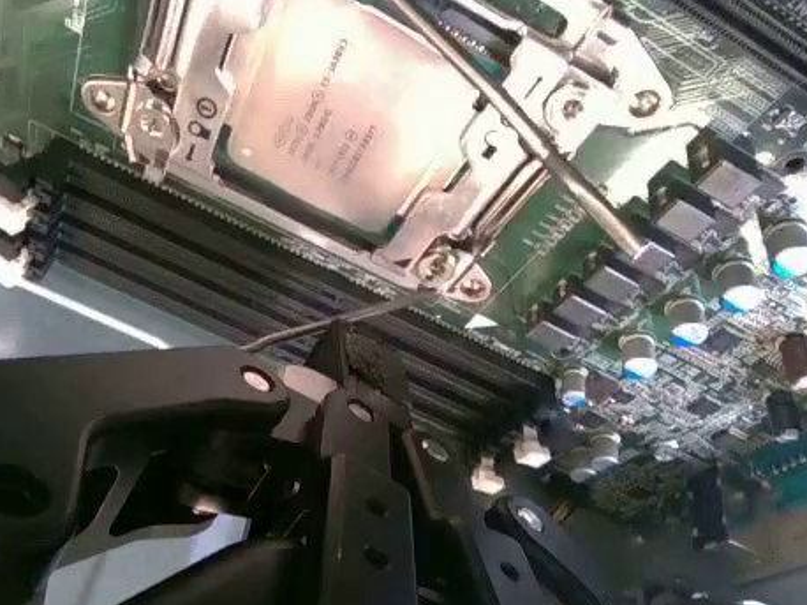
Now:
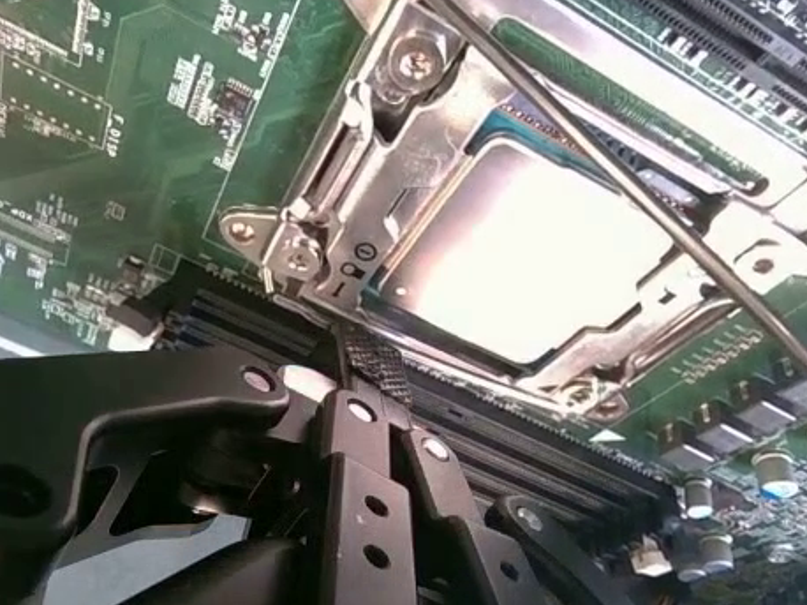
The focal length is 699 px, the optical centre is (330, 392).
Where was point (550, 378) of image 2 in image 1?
[403, 249]
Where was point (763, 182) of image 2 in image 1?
[563, 22]
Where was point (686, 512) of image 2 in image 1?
[563, 401]
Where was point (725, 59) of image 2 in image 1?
out of view
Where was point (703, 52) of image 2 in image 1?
out of view
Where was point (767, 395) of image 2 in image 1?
[608, 261]
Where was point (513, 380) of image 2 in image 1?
[371, 254]
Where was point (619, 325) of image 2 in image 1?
[453, 185]
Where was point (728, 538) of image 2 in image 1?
[616, 437]
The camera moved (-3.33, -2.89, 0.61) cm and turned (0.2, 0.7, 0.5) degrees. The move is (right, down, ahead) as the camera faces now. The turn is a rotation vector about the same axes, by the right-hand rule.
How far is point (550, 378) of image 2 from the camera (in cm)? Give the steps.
Match in image 1: (403, 249)
Lens distortion: small
Without the rotation = (403, 249) rotated by (-0.2, -0.7, -0.5) degrees = (393, 251)
Disparity in x = 393 - 550 = -157 px
Pixels from centre = 393 - 330 = 63 px
Depth = (focal length * move right - pixels from centre * move ahead) / disparity = (699 * (-3.33) - 63 * 0.61) / (-157) = (-2327.67 - 38.43) / (-157) = -2366.1 / (-157) = 15.1 cm
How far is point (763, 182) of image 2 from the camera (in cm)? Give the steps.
Match in image 1: (563, 22)
Lens distortion: small
Without the rotation = (563, 22) rotated by (-0.2, -0.7, -0.5) degrees = (550, 25)
Disparity in x = 550 - 763 = -213 px
Pixels from centre = 550 - 330 = 220 px
Depth = (focal length * move right - pixels from centre * move ahead) / disparity = (699 * (-3.33) - 220 * 0.61) / (-213) = (-2327.67 - 134.2) / (-213) = -2461.87 / (-213) = 11.6 cm
